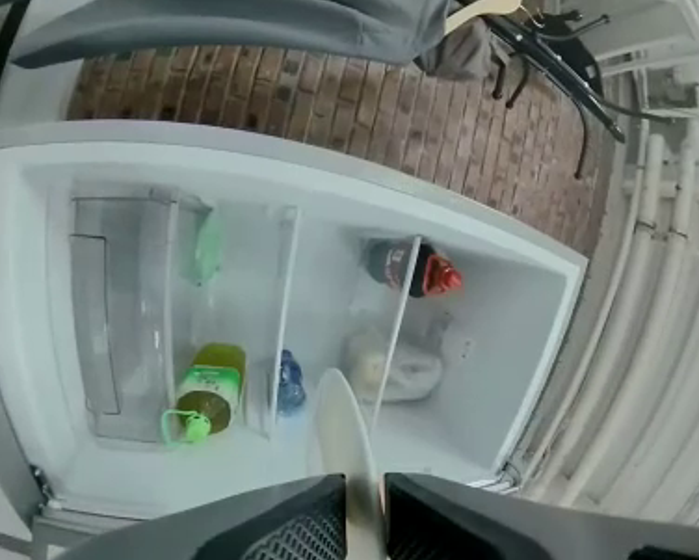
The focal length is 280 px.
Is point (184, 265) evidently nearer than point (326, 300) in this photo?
Yes

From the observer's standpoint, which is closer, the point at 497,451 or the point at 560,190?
the point at 497,451

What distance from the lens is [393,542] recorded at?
7.5cm

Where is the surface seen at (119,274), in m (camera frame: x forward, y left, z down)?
(0.332, 0.315, -0.020)

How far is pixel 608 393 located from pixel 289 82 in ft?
6.148

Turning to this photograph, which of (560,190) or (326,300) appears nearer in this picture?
(326,300)

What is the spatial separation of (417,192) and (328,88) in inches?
26.89

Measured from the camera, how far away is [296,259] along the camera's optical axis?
2.255 feet

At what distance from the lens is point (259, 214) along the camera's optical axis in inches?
25.54

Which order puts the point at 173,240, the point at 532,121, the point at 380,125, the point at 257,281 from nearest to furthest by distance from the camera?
the point at 173,240 → the point at 257,281 → the point at 380,125 → the point at 532,121

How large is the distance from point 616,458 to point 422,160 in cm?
189.2

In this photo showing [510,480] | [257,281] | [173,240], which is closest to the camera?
[173,240]

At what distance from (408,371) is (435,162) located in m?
0.670

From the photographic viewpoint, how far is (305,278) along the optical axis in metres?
0.700

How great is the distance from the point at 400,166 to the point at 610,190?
1247 mm

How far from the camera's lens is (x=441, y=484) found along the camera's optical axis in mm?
78

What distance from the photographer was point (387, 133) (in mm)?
830

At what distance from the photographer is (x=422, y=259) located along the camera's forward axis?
48.1cm

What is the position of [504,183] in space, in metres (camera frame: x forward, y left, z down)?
(0.960, -0.567, -0.380)

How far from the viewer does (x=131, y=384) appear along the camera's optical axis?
0.354 metres

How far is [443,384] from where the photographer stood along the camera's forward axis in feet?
2.009

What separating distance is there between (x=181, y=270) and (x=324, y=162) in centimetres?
42.3

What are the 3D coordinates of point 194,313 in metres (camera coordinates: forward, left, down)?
(0.598, 0.356, 0.066)
